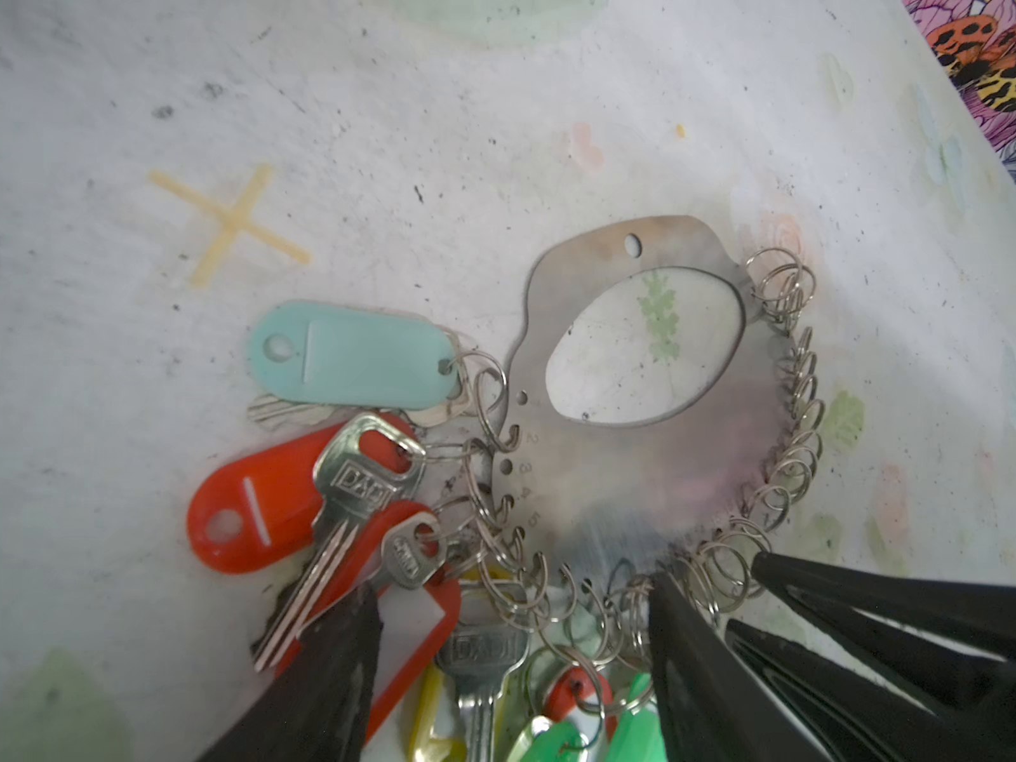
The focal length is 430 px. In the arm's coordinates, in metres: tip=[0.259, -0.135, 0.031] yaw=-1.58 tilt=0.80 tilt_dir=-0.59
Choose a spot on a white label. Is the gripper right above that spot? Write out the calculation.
White label: at (409, 632)
Spot straight below the gripper: (472, 588)
Gap right in the image: about -0.017 m
Gap up in the image: about -0.006 m
Image right, in the arm's axes = (cos(yaw), sin(yaw)) = (cos(-1.58), sin(-1.58)) = (-0.009, -1.000)
Image up, in the arm's axes = (-sin(yaw), cos(yaw)) = (1.000, -0.009)
Move = gap right * image right + gap up * image up = -0.017 * (-0.009, -1.000) + (-0.006) * (1.000, -0.009) = (-0.006, 0.017) m
Target = tip + move = (0.259, -0.135) + (-0.006, 0.017) = (0.253, -0.118) m
Distance to move = sqrt((-0.006)^2 + 0.017^2) = 0.018 m
Lined up (within 0.02 m)? 0.018 < 0.02, so yes
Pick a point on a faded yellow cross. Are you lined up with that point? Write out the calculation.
Faded yellow cross: at (230, 224)
Spot straight below the gripper: (472, 588)
Gap right in the image: about -0.060 m
Gap up in the image: about 0.081 m
Image right, in the arm's axes = (cos(yaw), sin(yaw)) = (cos(-1.58), sin(-1.58)) = (-0.009, -1.000)
Image up, in the arm's axes = (-sin(yaw), cos(yaw)) = (1.000, -0.009)
Move = gap right * image right + gap up * image up = -0.060 * (-0.009, -1.000) + 0.081 * (1.000, -0.009) = (0.082, 0.059) m
Target = tip + move = (0.259, -0.135) + (0.082, 0.059) = (0.341, -0.076) m
Distance to move = sqrt(0.082^2 + 0.059^2) = 0.101 m
Lined up (within 0.02 m)? 0.101 >= 0.02, so no
